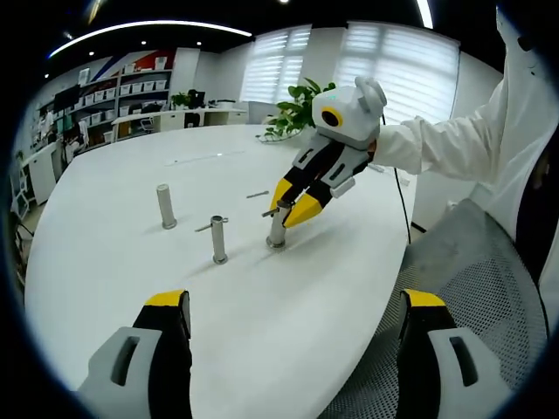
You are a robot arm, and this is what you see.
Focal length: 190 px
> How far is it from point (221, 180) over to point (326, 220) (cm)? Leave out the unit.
24.8
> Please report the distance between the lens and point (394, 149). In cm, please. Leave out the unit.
22.5
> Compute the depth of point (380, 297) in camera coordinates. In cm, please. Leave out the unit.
21.0
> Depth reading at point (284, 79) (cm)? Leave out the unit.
268.5
